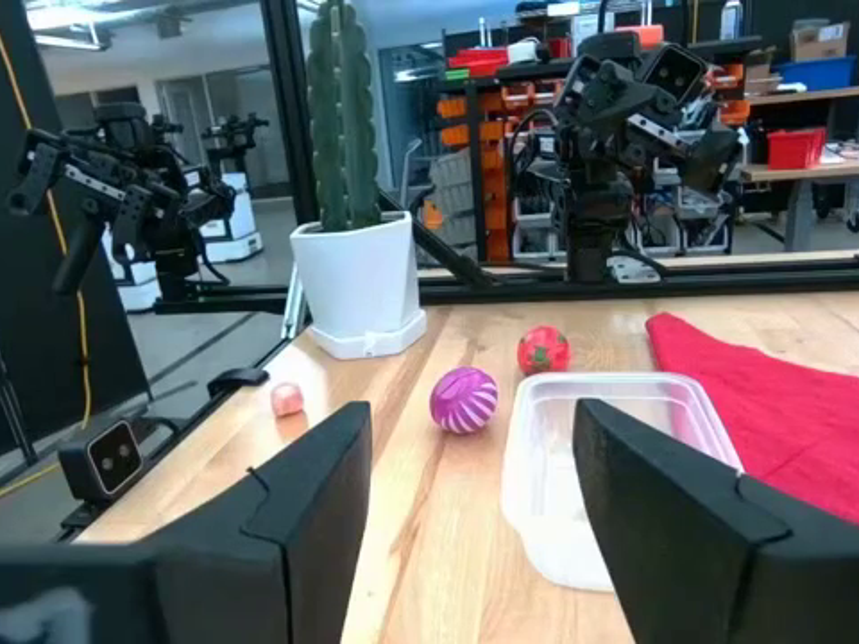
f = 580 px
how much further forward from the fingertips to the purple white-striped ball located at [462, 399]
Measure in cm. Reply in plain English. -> I'd say 29.9cm.
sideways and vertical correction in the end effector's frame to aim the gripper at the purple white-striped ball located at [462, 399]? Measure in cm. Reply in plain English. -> Move the gripper 2.5cm right and 15.3cm down.
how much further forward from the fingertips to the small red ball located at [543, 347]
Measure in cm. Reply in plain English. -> I'd say 37.5cm.
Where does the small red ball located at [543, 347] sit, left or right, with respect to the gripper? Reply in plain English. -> The small red ball located at [543, 347]? right.
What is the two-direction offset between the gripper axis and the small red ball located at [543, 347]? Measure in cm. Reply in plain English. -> Move the gripper 10.1cm right and 14.1cm down.
